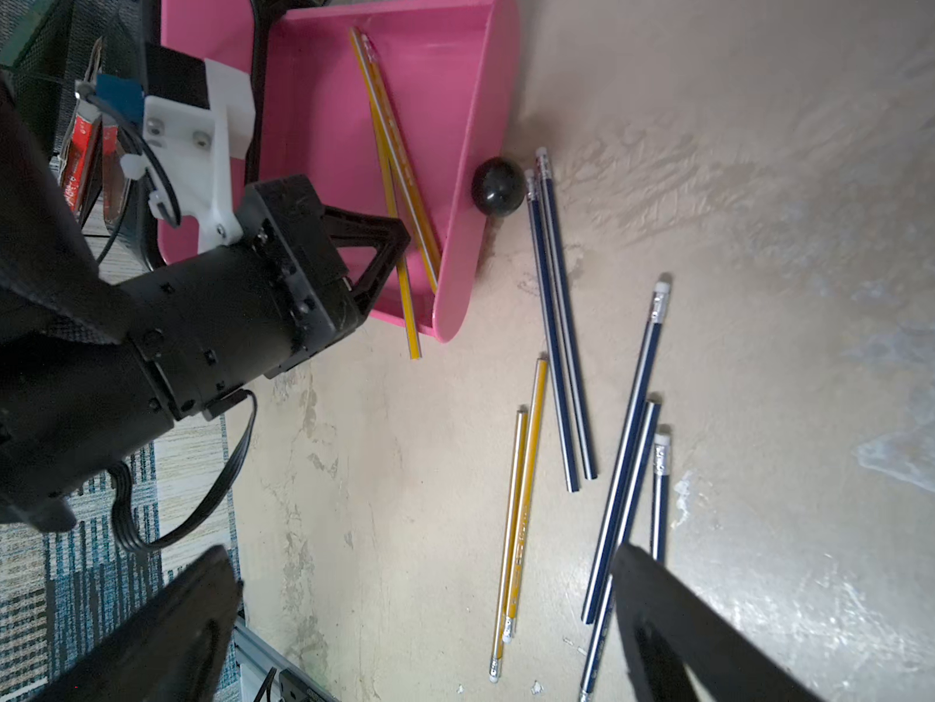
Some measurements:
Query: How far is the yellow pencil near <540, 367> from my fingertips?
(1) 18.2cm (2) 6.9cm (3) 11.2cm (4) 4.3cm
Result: 1
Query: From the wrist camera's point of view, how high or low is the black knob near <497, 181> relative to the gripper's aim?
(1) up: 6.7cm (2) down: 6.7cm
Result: 1
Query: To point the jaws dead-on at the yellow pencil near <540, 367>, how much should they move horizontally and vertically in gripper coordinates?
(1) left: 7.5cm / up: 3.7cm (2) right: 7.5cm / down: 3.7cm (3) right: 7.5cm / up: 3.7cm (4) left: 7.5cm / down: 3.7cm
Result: 2
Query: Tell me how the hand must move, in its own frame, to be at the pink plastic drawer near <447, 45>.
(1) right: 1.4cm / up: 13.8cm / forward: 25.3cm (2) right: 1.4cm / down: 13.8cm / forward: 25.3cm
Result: 1
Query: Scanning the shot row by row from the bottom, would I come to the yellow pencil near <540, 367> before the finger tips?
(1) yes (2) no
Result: 2
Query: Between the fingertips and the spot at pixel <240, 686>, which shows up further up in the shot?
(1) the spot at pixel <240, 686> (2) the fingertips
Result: 2
